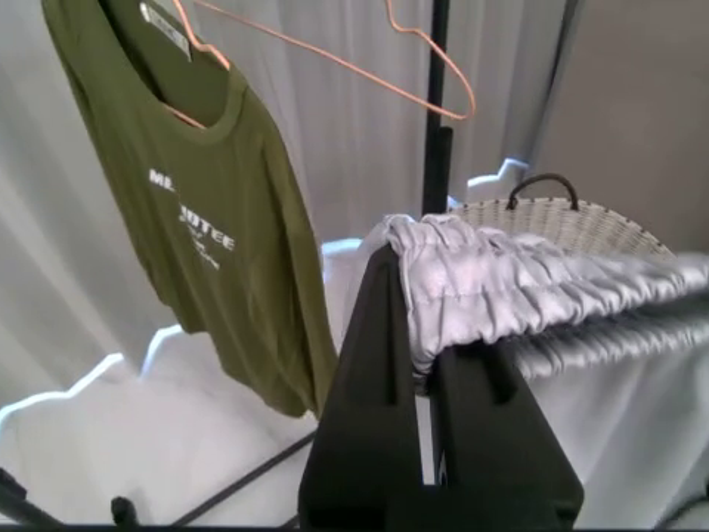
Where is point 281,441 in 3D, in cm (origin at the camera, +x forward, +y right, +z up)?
(114.5, -17.3, -41.8)

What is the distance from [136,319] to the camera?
4.192 feet

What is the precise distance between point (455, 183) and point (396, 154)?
0.978ft

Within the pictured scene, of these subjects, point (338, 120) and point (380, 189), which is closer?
point (338, 120)

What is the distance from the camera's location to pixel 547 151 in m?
1.646

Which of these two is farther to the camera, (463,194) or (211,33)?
(463,194)

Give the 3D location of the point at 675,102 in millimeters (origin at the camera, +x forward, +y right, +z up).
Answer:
(1253, 862, 438)

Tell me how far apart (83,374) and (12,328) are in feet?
0.781

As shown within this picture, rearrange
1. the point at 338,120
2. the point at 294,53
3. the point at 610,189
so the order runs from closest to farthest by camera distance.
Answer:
1. the point at 294,53
2. the point at 338,120
3. the point at 610,189

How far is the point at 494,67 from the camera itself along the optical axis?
1.485 meters

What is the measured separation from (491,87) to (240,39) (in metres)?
0.849

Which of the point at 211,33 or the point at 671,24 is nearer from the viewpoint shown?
the point at 211,33

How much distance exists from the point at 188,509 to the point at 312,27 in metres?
1.111

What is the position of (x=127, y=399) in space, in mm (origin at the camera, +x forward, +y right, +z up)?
(1251, -585, -347)

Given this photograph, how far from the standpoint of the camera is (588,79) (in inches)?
56.39

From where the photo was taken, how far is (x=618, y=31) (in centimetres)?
130.9

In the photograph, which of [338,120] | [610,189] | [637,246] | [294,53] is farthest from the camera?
[610,189]

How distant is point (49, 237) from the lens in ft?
3.381

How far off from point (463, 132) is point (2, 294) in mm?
1319

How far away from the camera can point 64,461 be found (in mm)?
1143

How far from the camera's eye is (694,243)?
4.371 ft

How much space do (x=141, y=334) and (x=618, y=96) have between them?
59.41 inches

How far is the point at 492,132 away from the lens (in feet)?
5.483
